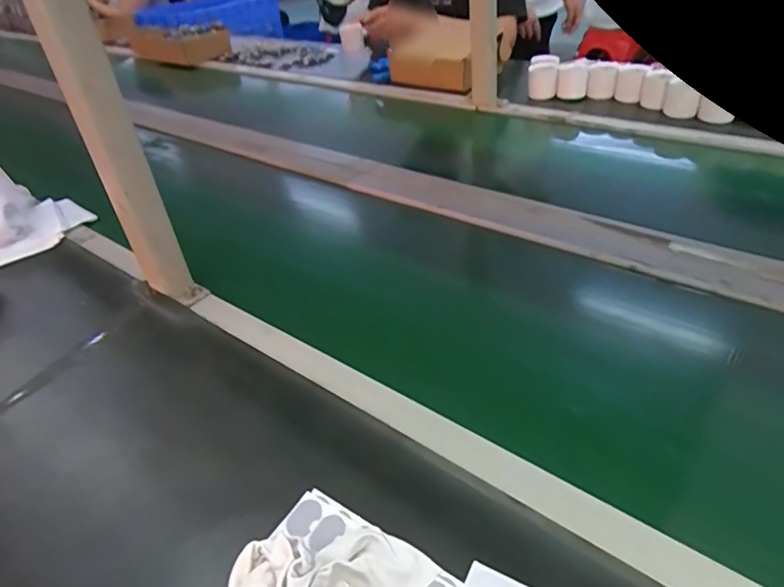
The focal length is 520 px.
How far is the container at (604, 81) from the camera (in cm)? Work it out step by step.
Edges: (602, 62), (602, 100)
Real size ≈ 7.7 cm
Size in pixels = 100 − 62 = 38 px
Depth = focal length × real size ÷ size in pixels = 520 × 7.7 ÷ 38 = 105.4 cm
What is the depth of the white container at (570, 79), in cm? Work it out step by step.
Edges: (573, 60), (573, 101)
Real size ≈ 8.3 cm
Size in pixels = 101 − 60 = 41 px
Depth = focal length × real size ÷ size in pixels = 520 × 8.3 ÷ 41 = 105.3 cm
